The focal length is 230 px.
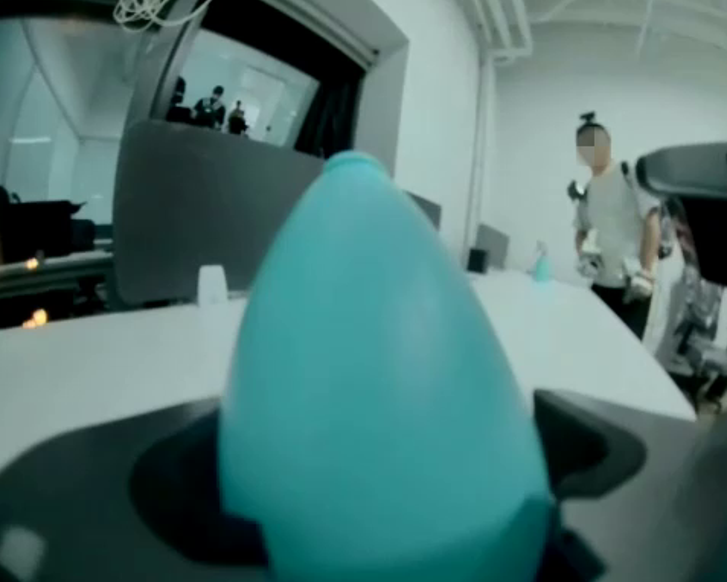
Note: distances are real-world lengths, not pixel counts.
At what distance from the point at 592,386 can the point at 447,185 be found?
1302 millimetres

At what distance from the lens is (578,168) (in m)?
1.17

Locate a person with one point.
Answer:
(611, 233)

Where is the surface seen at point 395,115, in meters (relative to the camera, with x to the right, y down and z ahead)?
(0.104, -0.701, 0.766)

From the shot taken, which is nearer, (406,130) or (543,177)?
(406,130)

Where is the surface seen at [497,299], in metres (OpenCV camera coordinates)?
(0.319, 0.023, 0.490)

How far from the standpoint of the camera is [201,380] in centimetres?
16.2

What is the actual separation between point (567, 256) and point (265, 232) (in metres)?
2.01

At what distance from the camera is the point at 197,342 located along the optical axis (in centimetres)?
21.7

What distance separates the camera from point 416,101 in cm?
80.5

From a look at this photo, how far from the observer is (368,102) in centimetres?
84.9

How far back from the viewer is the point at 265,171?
0.33m

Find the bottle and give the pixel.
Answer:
(371, 409)

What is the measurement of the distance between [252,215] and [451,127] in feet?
4.44

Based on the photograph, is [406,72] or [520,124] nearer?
[406,72]

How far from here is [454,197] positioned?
1.34 meters

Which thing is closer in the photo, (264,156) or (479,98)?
(264,156)

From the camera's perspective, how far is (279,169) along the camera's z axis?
1.126 feet

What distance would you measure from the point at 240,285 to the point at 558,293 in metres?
0.90
